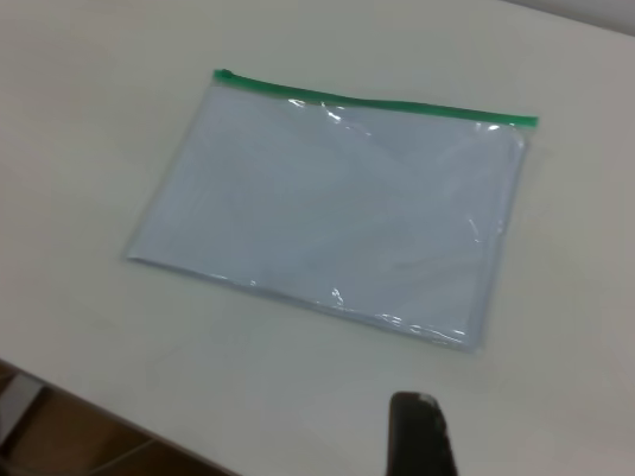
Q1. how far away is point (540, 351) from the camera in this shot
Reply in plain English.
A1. Close to 57.4 cm.

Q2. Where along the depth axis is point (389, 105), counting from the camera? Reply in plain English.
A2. Roughly 70.9 cm.

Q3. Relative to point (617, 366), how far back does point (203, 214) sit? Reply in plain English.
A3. Around 8.7 cm, I think.

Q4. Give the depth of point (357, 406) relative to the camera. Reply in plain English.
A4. 55.5 cm.

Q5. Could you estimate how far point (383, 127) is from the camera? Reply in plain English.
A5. Roughly 69.5 cm from the viewpoint.

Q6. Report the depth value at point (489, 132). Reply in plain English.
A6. Depth: 68.7 cm.

